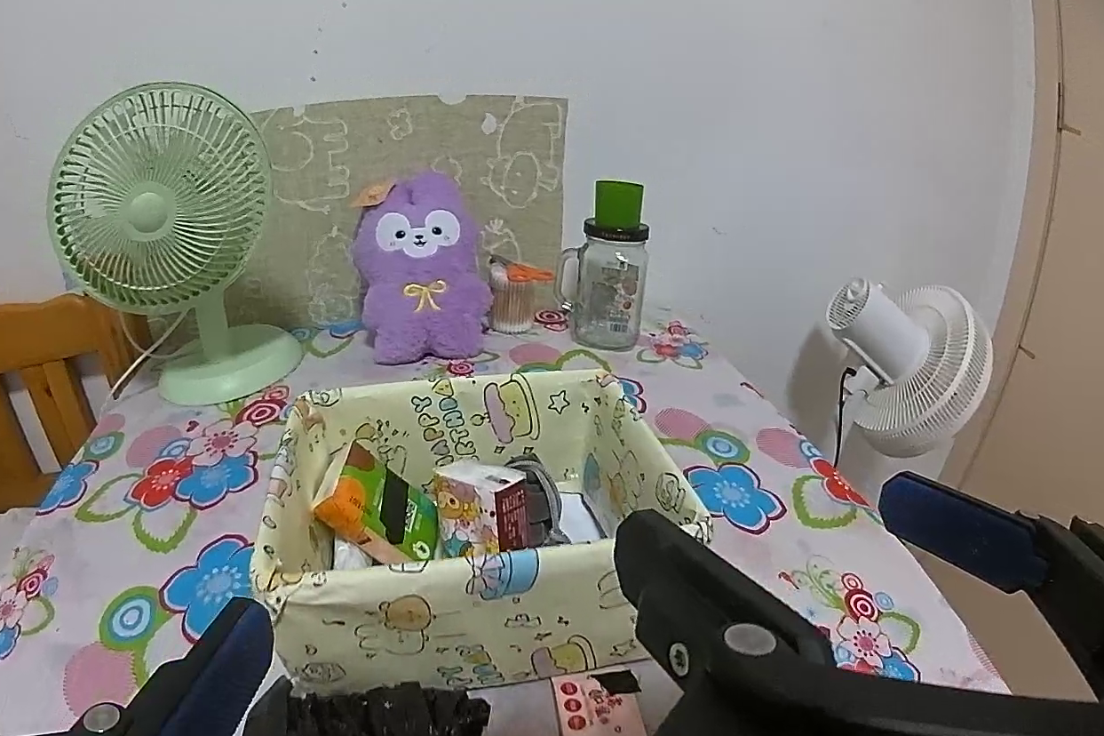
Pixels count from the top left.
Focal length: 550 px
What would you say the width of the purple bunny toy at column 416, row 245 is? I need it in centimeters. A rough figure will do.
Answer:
13 centimeters
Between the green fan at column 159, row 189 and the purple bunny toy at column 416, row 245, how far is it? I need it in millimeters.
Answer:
274 millimeters
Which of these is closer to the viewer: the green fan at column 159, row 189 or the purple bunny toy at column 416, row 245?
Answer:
the green fan
